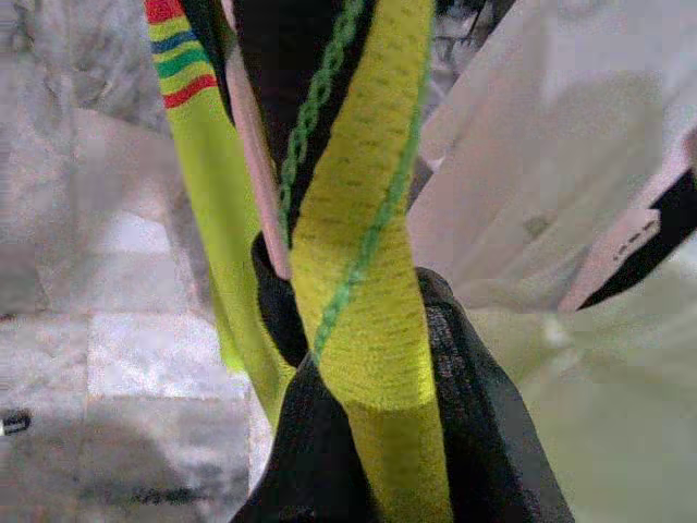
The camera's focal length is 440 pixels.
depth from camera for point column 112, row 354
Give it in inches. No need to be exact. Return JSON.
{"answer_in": 31}
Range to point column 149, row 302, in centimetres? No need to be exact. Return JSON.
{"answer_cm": 83}
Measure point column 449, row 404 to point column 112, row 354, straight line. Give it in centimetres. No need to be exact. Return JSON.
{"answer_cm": 86}
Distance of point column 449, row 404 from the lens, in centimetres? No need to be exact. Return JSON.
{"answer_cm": 6}
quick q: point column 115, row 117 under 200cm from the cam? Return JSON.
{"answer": true}
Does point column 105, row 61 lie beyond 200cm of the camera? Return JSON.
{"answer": false}
